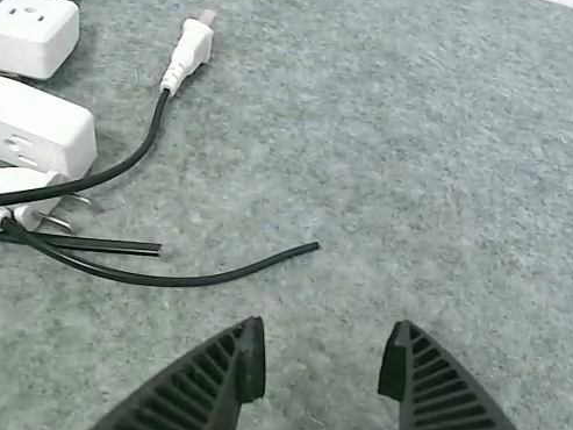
pixel (273, 85) range from camera - 27 cm
pixel (378, 266) range from camera - 22 cm
pixel (65, 73) range from camera - 25 cm
pixel (407, 334) range from camera - 12 cm
